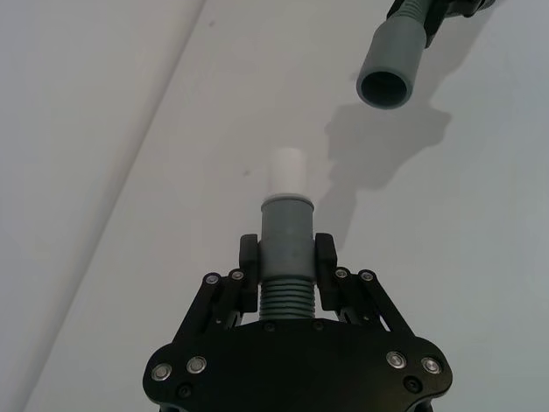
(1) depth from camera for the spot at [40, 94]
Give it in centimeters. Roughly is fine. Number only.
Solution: 33
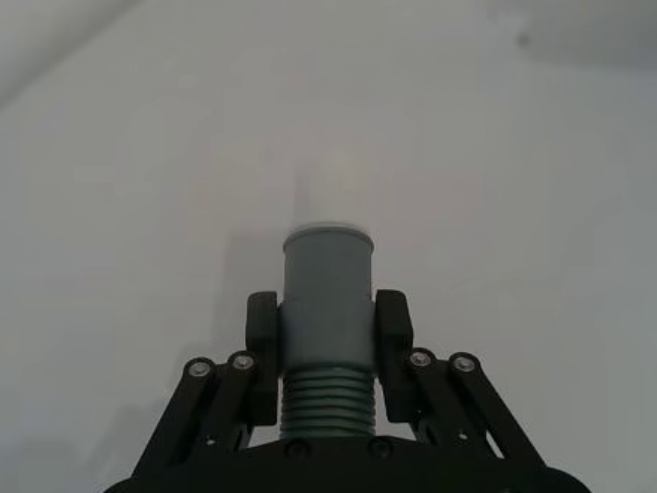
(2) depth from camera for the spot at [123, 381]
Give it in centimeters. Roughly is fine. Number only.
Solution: 23
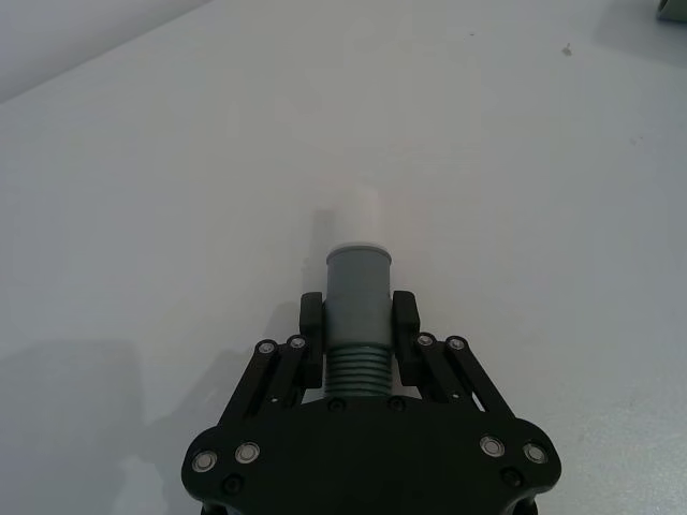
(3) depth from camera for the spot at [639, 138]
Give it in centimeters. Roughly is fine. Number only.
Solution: 20
